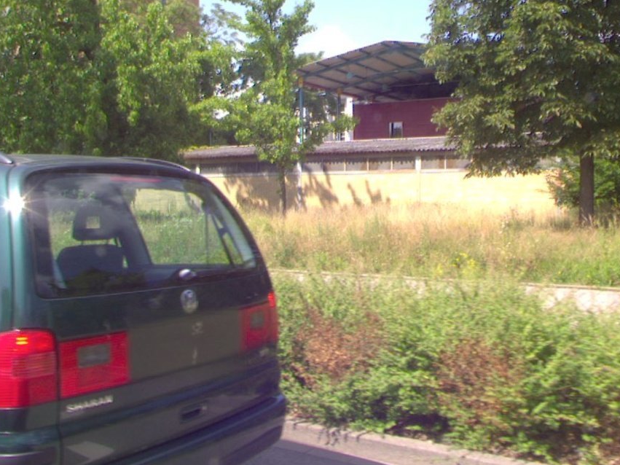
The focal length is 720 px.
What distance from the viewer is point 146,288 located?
3.96 metres

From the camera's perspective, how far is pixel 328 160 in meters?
29.4

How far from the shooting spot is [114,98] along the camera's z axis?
22422 millimetres

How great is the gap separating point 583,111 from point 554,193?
1051 cm

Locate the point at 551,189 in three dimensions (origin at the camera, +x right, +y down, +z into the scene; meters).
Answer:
(8.58, -1.48, 25.25)

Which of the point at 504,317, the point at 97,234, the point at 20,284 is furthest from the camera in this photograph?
the point at 504,317

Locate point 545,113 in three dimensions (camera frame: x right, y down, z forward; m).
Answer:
(5.37, -2.61, 16.12)

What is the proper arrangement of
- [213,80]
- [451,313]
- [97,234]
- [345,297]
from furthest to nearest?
1. [213,80]
2. [345,297]
3. [451,313]
4. [97,234]

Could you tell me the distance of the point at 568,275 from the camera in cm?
1048

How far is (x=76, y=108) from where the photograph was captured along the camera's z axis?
826 inches

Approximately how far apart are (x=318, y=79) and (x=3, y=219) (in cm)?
4893

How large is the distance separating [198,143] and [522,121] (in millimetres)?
27709

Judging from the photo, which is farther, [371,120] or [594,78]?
[371,120]

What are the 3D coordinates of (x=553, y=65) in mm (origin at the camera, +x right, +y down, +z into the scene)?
(4812, -3164, 13948)

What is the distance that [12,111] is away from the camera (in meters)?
21.4

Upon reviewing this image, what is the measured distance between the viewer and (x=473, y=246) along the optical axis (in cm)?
1160

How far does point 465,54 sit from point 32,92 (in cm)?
1291

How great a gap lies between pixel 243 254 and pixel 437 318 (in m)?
1.74

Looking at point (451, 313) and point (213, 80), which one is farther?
point (213, 80)

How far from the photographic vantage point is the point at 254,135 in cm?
1920

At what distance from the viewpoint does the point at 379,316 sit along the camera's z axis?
15.9ft

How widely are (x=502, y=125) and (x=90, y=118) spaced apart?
1181 cm

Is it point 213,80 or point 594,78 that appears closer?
point 594,78
